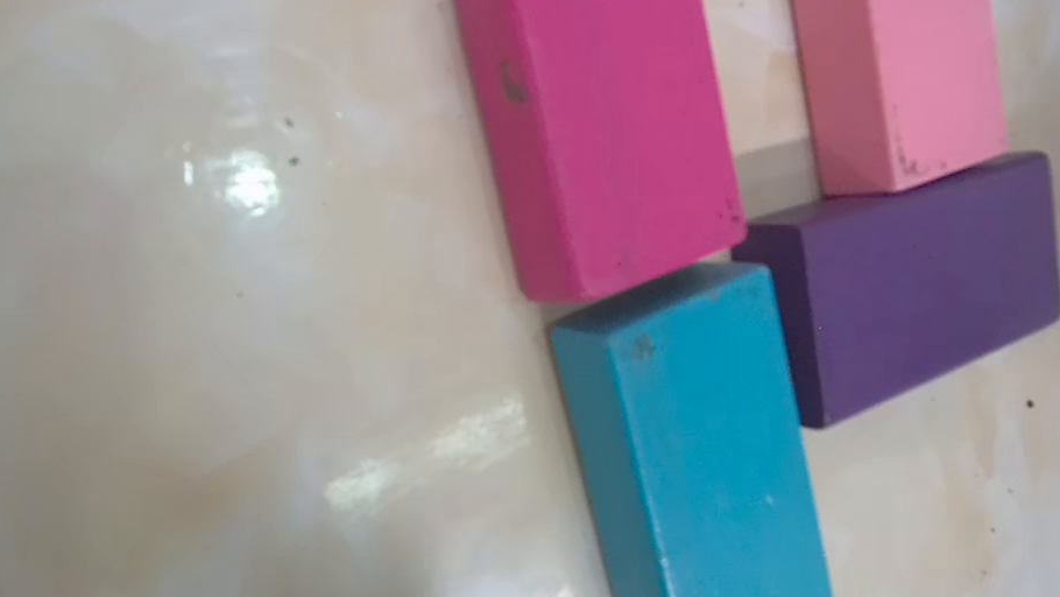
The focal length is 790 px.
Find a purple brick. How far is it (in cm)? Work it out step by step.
Location: (914, 276)
Edge pixels: (886, 196), (956, 368)
Span in pixels = sqrt((956 - 886)^2 + (368 - 196)^2) = 186 px
True span ≈ 2.8 cm
Distance = focal length * true span / span in pixels = 790 * 2.8 / 186 = 11.9 cm
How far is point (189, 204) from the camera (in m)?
0.09
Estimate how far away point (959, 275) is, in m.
0.12
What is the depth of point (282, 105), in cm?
9.3
